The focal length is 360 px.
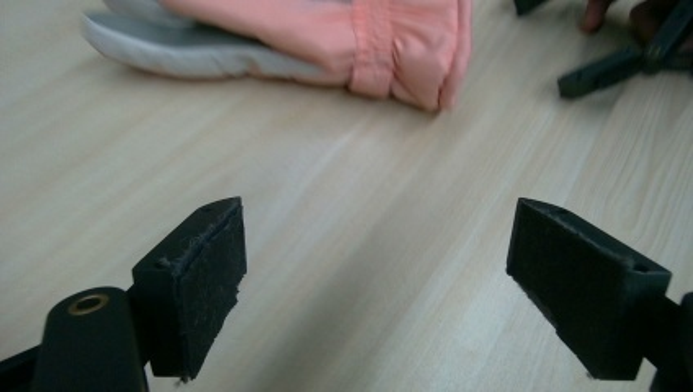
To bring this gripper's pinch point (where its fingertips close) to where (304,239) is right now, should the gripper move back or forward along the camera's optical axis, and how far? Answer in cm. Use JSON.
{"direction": "forward", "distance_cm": 6.0}

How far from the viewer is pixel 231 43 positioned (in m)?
0.186

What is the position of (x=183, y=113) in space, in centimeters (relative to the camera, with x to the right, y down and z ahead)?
(-9.0, -4.6, 19.6)

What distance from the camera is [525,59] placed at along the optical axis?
25.2cm

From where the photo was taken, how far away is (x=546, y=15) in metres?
0.278

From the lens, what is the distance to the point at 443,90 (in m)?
0.184

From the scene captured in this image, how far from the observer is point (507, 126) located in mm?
222

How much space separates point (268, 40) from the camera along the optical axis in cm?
17.7

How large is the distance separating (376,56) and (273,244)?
11.0 cm

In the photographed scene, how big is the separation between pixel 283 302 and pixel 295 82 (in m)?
0.130

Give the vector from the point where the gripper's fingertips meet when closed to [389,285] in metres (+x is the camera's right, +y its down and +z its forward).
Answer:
(0.011, 0.035, 0.056)

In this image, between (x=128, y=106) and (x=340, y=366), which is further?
(x=128, y=106)

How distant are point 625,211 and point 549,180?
46 millimetres

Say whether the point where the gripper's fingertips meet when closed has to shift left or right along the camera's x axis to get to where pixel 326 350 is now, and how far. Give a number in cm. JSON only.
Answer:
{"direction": "left", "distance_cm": 1.9}

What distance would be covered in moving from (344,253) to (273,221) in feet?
0.125

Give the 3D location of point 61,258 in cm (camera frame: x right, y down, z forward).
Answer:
(-12.7, 2.8, 15.7)

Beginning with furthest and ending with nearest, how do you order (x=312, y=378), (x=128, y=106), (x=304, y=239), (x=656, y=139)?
(x=656, y=139) → (x=128, y=106) → (x=304, y=239) → (x=312, y=378)

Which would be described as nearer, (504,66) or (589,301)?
(589,301)

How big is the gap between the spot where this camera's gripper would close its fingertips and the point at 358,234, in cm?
6.6

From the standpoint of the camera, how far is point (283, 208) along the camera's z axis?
0.179 meters

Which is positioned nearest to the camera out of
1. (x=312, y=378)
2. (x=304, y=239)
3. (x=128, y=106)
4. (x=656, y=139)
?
(x=312, y=378)

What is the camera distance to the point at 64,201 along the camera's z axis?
0.550 feet

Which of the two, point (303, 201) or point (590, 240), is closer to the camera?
point (590, 240)

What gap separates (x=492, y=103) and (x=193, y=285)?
21.9 cm

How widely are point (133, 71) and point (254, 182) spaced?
103mm

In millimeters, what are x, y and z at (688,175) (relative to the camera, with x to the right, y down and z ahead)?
(215, -13, 222)

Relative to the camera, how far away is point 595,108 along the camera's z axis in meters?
0.238
